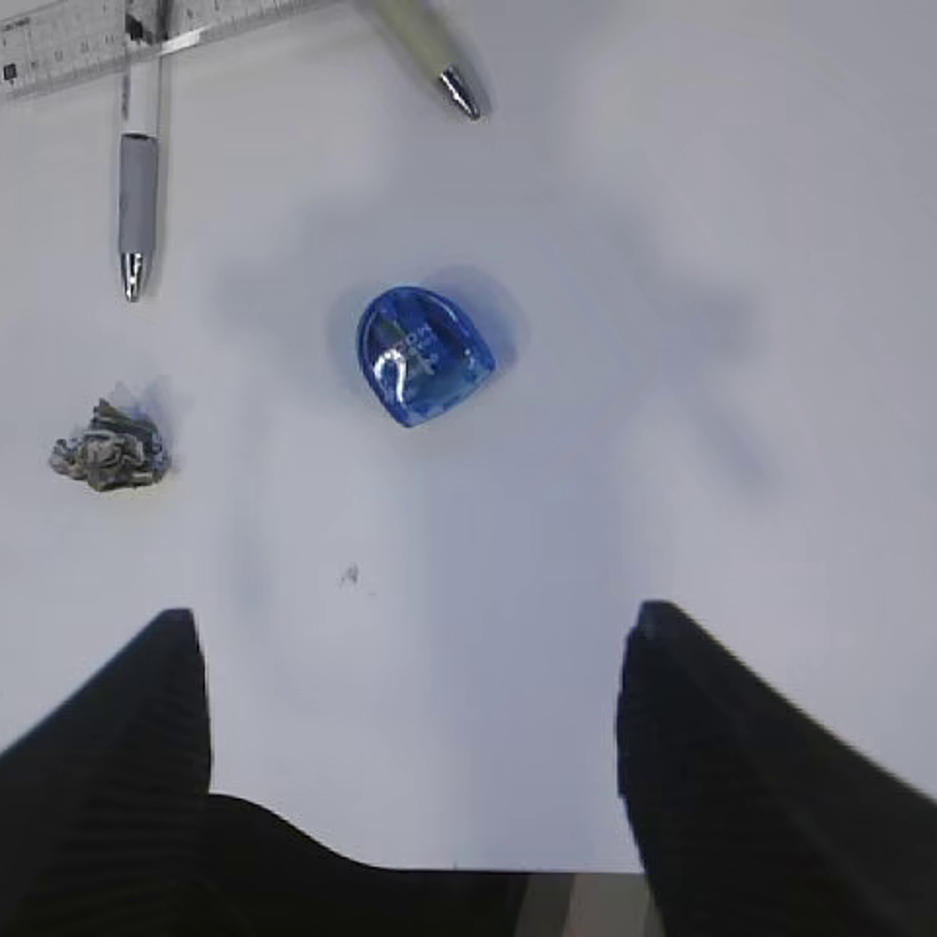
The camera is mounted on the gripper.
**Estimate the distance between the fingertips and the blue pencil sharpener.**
About 17.8 cm.

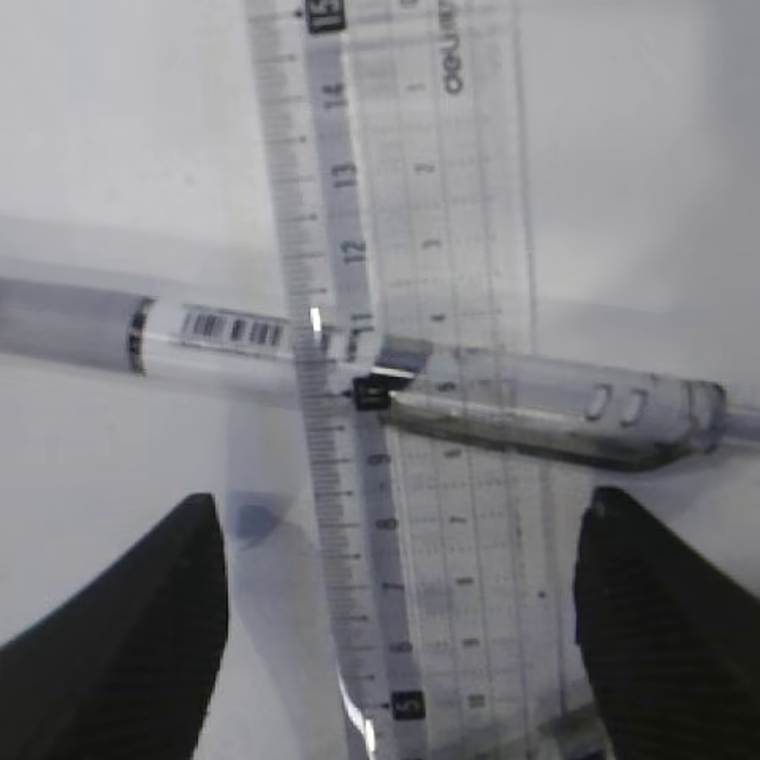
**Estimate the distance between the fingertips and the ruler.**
About 6.1 cm.

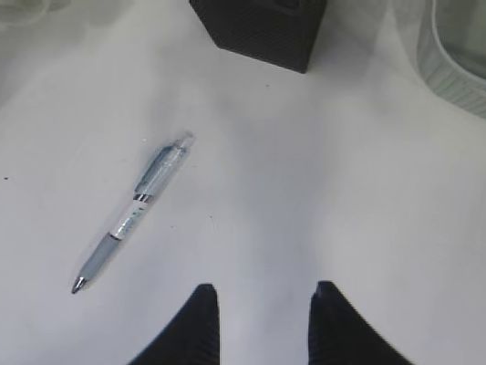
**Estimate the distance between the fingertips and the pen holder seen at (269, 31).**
About 19.6 cm.

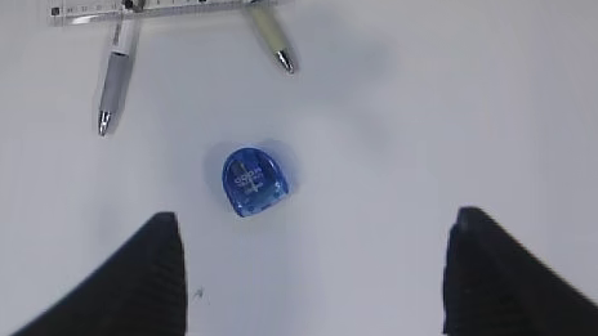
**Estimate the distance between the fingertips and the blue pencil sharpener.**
About 27.6 cm.

